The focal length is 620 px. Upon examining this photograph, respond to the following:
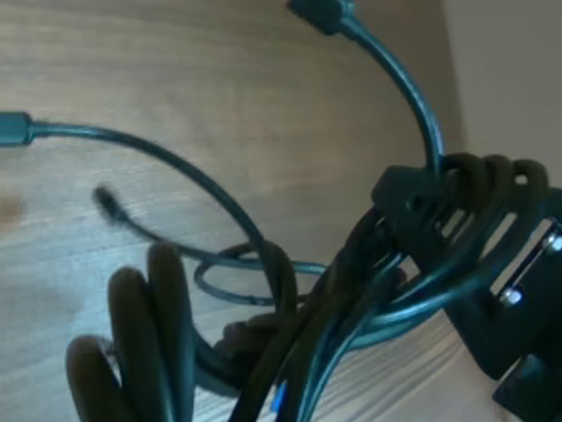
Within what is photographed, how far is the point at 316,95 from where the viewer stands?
65.0 cm

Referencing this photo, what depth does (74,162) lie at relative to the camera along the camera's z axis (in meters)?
0.411

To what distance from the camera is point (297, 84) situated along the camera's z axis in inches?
24.62

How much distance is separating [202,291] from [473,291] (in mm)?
307

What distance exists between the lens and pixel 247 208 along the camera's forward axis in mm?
549

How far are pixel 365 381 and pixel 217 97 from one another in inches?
13.28

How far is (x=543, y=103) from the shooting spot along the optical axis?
2.873 feet

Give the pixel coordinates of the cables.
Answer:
[143,354]

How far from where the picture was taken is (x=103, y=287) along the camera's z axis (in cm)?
41.8

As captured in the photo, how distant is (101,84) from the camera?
0.437m

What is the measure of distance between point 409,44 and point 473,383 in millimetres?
449

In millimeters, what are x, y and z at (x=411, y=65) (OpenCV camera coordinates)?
(156, -180, 820)

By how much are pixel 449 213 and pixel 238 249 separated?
310mm

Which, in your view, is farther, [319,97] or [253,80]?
[319,97]

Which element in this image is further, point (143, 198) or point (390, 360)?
point (390, 360)

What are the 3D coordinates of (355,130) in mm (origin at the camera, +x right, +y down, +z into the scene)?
(77, -87, 702)

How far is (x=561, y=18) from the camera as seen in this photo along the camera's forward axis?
0.853 m
